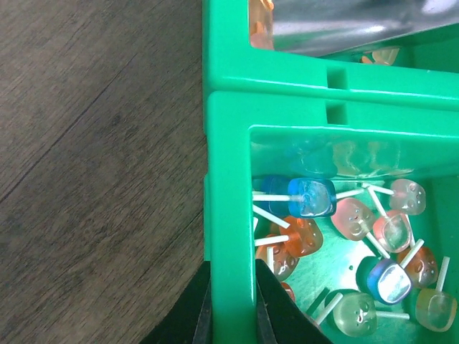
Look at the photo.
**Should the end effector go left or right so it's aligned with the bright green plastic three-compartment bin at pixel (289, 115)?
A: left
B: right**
B

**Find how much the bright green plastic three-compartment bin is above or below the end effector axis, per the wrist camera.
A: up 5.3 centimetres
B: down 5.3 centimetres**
A

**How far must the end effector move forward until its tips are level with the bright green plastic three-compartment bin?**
0.7 centimetres

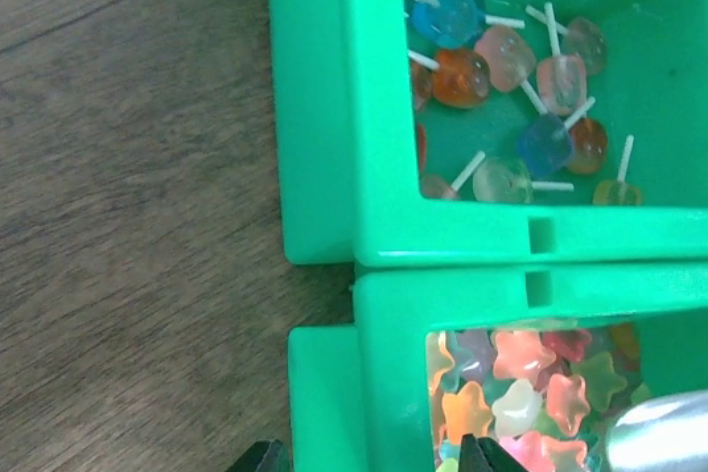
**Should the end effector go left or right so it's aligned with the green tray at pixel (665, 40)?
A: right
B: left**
A

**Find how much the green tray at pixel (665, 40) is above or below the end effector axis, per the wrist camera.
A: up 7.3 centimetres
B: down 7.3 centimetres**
A

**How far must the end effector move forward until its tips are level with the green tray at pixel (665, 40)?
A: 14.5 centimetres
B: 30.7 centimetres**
A

